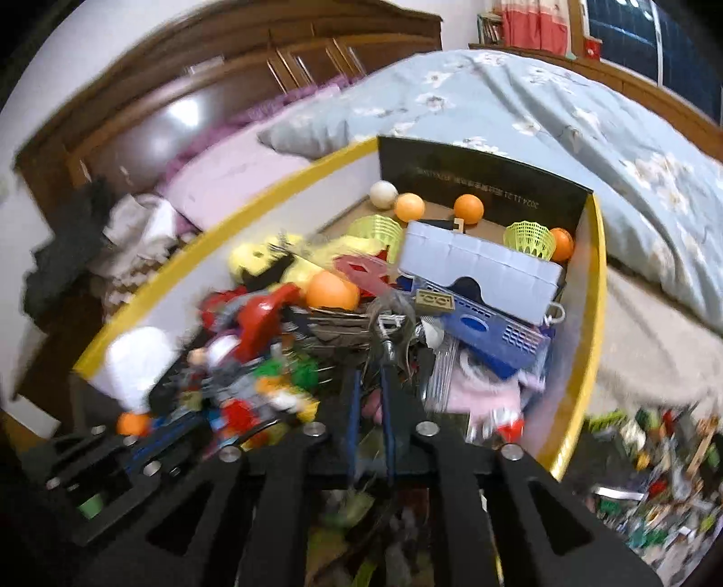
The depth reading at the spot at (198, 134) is 22.1 inches.
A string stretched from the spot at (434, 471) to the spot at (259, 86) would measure 38.8 inches.
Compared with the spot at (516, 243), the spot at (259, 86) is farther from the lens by 14.5 inches.
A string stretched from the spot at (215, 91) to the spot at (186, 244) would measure 22.1 inches.
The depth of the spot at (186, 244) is 16.0 inches.
